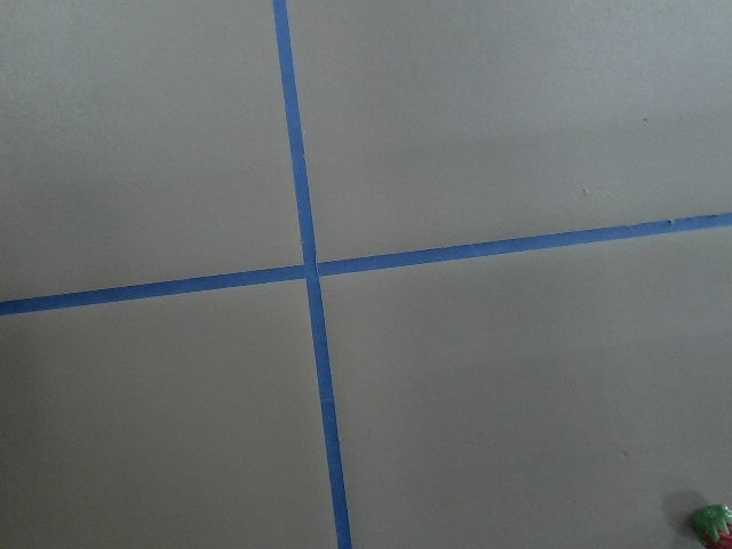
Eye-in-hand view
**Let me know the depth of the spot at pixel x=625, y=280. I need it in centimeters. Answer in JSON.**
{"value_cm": 38.8}

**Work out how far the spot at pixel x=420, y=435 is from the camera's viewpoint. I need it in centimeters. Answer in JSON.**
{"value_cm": 37.7}

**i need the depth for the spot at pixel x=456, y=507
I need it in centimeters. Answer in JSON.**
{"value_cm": 37.5}

